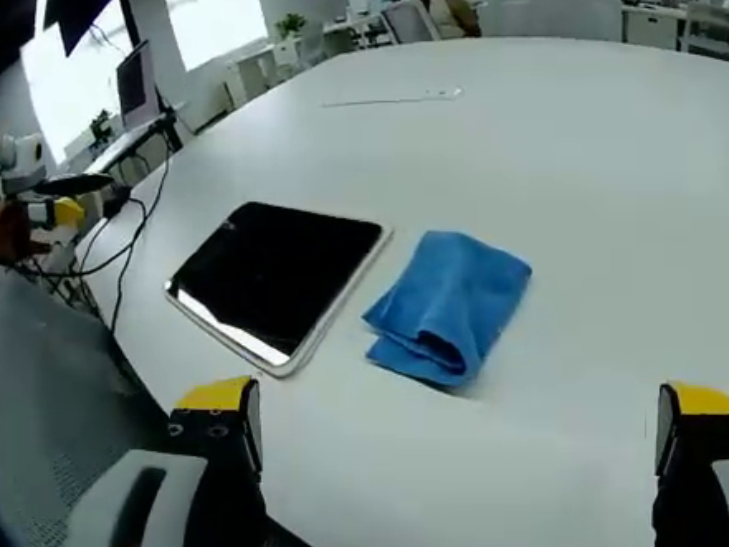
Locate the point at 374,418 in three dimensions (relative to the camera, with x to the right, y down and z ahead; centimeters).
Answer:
(0.3, 8.6, 19.4)

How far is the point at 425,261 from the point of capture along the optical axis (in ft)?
0.806

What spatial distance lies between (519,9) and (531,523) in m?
1.252

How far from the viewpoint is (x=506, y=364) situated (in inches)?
7.44

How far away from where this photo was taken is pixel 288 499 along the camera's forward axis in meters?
0.172

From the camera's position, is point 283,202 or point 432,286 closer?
point 432,286

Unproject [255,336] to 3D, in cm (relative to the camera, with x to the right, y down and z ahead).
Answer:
(-8.7, 5.0, 26.2)

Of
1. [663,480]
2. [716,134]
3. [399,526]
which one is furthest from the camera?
[716,134]

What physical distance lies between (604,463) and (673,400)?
0.294 ft

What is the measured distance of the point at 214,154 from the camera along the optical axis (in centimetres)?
67.2

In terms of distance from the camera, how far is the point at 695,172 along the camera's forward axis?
229 millimetres

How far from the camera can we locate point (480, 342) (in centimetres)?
19.9

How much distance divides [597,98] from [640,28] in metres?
2.332

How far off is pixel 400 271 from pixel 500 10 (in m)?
1.102

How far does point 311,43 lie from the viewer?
131.21 inches

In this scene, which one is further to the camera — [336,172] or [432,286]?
[336,172]

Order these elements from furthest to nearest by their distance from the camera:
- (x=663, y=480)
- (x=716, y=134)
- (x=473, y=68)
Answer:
(x=473, y=68) > (x=716, y=134) > (x=663, y=480)

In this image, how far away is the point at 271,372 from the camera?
236 mm

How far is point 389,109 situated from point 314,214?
296mm

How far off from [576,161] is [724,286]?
0.681ft

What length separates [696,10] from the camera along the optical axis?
1.029 m

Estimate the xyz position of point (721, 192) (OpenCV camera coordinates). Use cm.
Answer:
(34.6, -7.0, 19.8)

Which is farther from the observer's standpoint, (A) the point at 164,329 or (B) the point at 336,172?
(B) the point at 336,172
